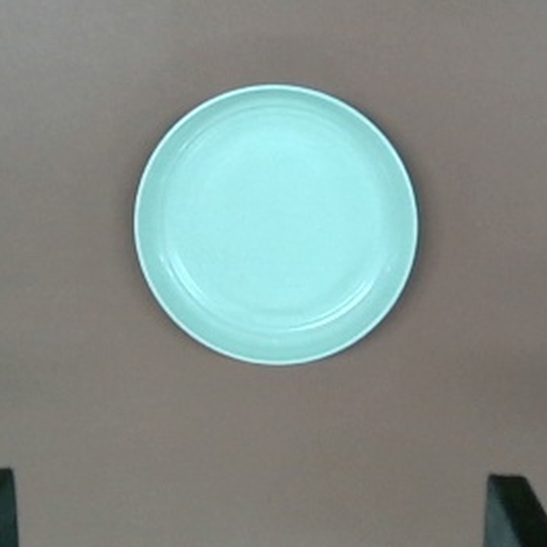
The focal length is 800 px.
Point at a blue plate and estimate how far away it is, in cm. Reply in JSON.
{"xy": [275, 199], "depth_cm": 57.3}
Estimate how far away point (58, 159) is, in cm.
58.2
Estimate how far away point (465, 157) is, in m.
0.567
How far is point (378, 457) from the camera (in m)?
0.602
